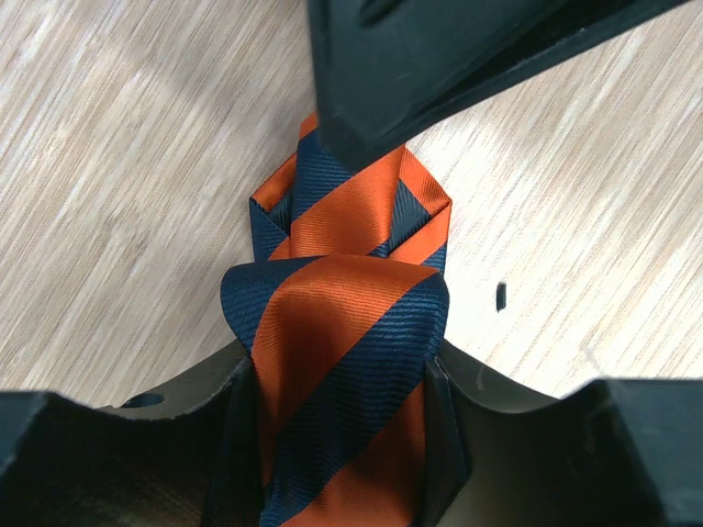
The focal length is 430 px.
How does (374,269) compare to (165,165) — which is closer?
(374,269)

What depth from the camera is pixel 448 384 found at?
0.085 metres

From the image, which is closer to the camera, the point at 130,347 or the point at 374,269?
the point at 374,269

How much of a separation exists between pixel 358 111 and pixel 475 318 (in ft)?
0.308

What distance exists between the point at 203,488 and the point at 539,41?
8.8cm

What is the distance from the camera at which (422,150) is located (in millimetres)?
151

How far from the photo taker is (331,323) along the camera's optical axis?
0.101 metres

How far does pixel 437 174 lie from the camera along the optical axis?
0.152m

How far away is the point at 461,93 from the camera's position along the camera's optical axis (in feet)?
0.267

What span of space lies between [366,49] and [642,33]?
0.427 ft

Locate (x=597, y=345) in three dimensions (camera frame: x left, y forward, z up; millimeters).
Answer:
(-93, 163, -30)

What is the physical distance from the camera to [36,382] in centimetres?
14.8

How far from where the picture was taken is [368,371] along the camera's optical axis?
0.325ft

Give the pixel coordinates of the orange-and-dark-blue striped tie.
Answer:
(352, 318)

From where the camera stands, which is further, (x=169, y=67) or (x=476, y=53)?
(x=169, y=67)

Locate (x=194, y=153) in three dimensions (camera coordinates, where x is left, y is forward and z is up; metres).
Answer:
(0.053, 0.145, 0.038)

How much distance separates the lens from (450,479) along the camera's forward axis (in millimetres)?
81

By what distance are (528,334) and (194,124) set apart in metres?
0.140
